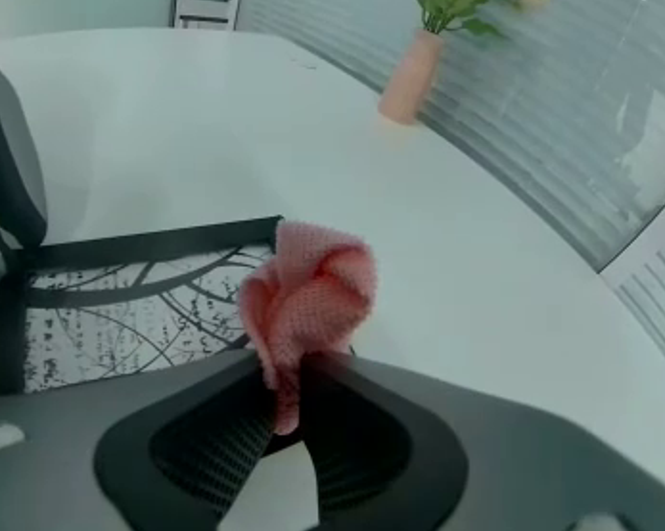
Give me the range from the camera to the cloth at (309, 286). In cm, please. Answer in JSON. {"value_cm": 11.2}
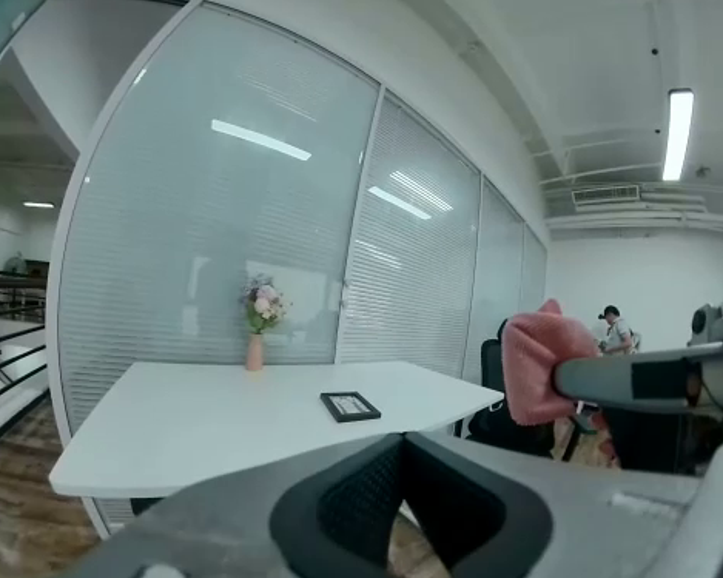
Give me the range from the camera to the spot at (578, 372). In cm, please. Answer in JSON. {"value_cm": 9.8}
